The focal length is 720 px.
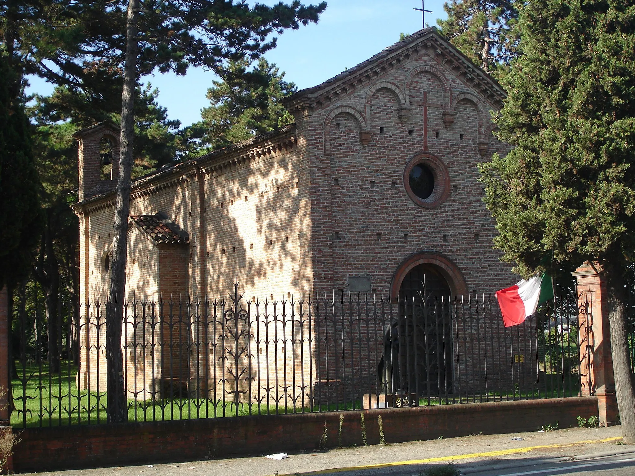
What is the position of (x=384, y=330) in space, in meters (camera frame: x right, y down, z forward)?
(1.11, 1.54, 11.98)

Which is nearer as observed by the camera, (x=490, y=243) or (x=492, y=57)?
(x=490, y=243)

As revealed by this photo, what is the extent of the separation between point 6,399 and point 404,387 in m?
9.11

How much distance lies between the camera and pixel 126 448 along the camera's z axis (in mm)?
10156

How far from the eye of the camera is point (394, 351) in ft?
44.1

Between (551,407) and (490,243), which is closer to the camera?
(551,407)

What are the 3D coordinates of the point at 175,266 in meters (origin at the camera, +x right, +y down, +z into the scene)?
(-4.14, 0.83, 20.97)

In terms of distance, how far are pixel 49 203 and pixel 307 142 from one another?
61.9 feet

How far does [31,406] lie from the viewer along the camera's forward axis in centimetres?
1836

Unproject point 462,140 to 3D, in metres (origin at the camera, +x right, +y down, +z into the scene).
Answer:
(3.77, -2.55, 18.83)

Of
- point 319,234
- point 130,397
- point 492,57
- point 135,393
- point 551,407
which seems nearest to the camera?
point 135,393

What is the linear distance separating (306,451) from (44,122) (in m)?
24.2

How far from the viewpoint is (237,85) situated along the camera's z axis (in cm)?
1778

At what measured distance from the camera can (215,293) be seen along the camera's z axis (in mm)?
20047

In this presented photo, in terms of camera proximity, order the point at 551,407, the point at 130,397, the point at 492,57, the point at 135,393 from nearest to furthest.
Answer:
the point at 135,393, the point at 551,407, the point at 130,397, the point at 492,57

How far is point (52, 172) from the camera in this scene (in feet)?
110

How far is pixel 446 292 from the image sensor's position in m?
18.3

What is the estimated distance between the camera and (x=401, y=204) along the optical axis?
17781mm

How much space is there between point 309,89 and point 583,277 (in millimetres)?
7359

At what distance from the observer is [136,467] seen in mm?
10023

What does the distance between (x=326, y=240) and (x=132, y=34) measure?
6090mm

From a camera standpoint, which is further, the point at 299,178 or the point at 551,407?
the point at 299,178

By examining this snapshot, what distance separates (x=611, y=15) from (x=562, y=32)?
29.0 inches
